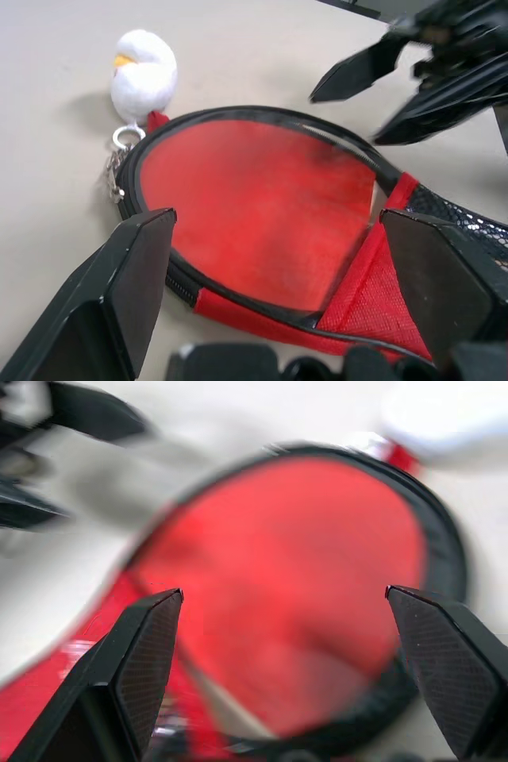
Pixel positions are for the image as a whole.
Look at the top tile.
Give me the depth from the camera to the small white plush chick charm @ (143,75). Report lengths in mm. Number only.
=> 204
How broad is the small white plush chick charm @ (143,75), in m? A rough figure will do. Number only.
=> 0.04
